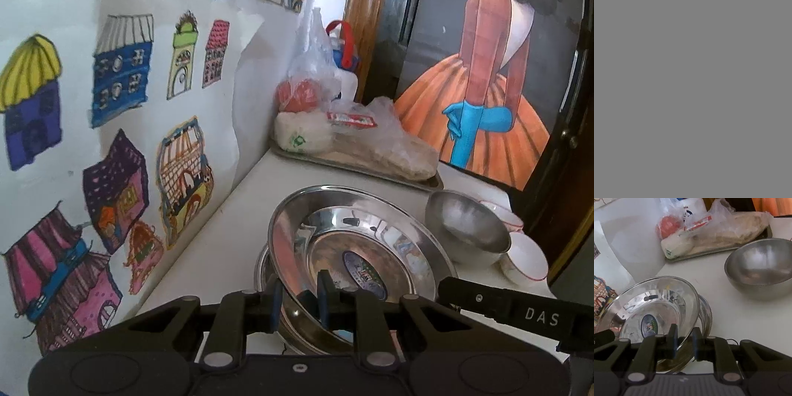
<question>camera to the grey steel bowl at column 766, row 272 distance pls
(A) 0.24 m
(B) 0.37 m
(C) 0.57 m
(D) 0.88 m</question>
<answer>(A) 0.24 m</answer>
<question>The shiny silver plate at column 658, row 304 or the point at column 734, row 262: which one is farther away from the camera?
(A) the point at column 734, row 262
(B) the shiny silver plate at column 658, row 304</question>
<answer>(A) the point at column 734, row 262</answer>
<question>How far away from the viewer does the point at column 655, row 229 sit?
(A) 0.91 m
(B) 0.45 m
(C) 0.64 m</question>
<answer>(B) 0.45 m</answer>
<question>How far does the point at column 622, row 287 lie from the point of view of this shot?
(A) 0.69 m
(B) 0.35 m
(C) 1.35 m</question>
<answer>(B) 0.35 m</answer>
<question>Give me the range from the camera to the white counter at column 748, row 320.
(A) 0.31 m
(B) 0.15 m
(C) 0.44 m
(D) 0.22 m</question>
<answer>(D) 0.22 m</answer>
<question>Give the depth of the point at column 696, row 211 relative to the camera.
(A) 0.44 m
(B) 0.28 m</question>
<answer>(A) 0.44 m</answer>
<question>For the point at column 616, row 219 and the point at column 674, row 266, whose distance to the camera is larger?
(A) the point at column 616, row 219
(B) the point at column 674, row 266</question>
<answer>(B) the point at column 674, row 266</answer>
